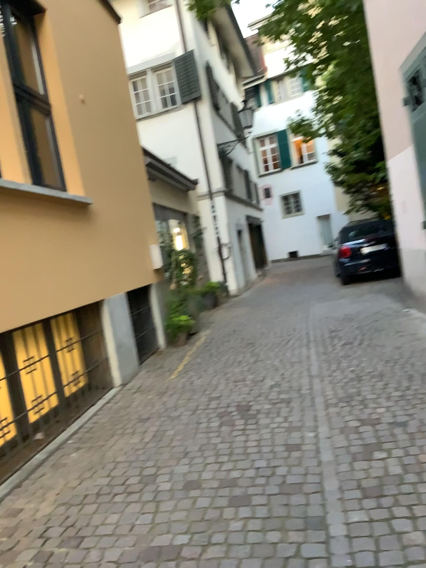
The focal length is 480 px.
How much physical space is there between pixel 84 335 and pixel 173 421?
139 centimetres

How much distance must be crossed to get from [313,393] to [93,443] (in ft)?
6.15

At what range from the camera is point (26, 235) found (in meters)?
3.91

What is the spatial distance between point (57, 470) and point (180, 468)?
902mm

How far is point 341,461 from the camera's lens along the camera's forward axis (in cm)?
282

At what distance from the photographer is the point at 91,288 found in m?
4.97

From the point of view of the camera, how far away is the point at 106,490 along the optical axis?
2.90 metres

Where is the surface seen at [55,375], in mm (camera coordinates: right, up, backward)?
(-1375, -854, -4176)

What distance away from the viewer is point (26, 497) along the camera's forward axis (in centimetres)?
296

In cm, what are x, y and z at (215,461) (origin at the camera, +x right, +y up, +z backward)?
(2, -119, -307)

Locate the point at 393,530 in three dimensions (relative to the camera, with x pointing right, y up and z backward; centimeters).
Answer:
(81, -113, -213)

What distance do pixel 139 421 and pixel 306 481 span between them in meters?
1.79

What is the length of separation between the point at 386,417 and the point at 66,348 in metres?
2.78

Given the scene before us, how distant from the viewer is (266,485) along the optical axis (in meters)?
2.68

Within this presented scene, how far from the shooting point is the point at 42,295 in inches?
157

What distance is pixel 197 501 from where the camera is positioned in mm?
2615

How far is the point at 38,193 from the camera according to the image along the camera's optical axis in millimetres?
4156
